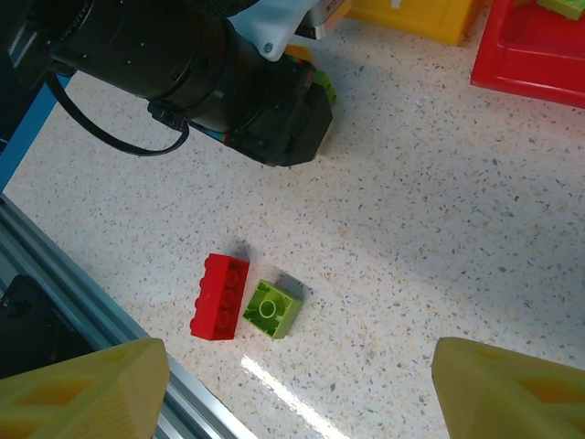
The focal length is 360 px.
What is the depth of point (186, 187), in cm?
34.9
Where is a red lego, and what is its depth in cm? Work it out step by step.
Pixel: (219, 295)
Edges: (210, 340), (229, 256)
Span in pixels = sqrt((229 - 210)^2 + (340 - 256)^2) = 86 px
True span: about 6.3 cm
Distance from the camera = focal length * true span / span in pixels = 360 * 6.3 / 86 = 26.4 cm
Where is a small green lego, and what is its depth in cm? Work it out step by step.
Pixel: (271, 308)
Edges: (250, 299), (294, 321)
Span in pixels = sqrt((294 - 250)^2 + (321 - 299)^2) = 49 px
True span: about 3.6 cm
Distance from the camera = focal length * true span / span in pixels = 360 * 3.6 / 49 = 26.4 cm
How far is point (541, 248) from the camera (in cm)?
22.1
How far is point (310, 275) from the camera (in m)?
0.276
